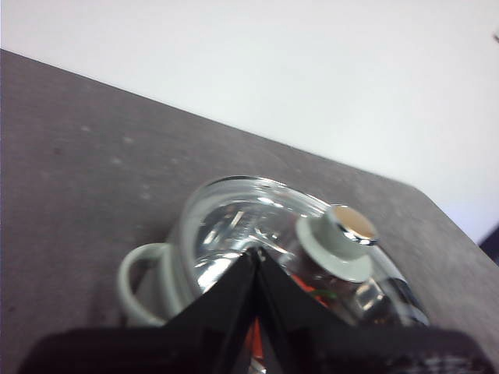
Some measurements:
distance from fingertips to the lid @ (249, 226)? Give it in centimeters.

24.1 cm

